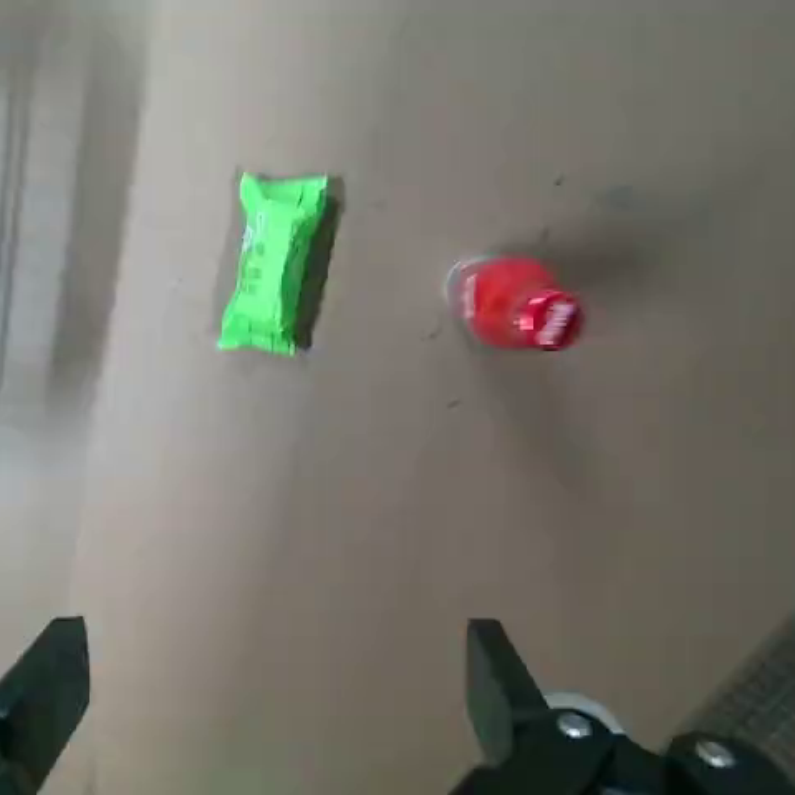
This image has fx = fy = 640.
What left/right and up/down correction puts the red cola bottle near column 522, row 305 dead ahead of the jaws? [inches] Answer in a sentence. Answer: Shift 4.1 inches right and 3.2 inches up.
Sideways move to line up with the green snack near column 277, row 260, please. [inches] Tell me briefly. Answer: From here, 0.8 inches left.
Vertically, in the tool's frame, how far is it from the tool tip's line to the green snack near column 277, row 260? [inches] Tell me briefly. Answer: Around 4.5 inches up, I think.
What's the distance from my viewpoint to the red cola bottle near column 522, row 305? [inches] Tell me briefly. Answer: Close to 11.7 inches.
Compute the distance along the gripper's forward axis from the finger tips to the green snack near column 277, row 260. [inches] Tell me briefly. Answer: Something like 11.3 inches.
